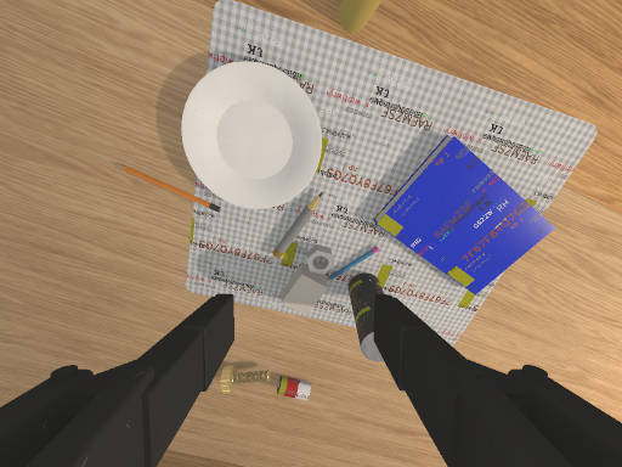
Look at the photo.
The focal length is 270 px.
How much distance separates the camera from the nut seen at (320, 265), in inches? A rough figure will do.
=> 17 in
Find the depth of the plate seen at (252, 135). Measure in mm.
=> 351 mm
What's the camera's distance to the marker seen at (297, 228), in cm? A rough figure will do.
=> 39 cm
